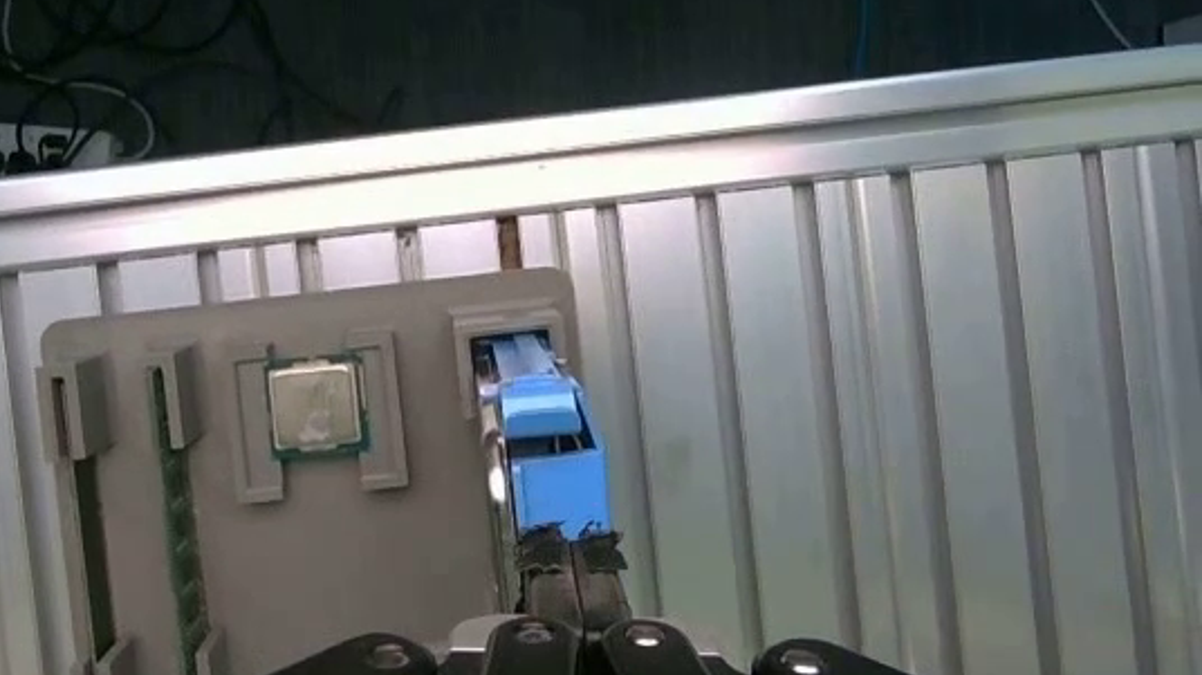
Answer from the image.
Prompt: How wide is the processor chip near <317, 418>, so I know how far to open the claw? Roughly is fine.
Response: 3 centimeters.

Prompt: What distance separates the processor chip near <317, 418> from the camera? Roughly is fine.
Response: 33 centimeters.

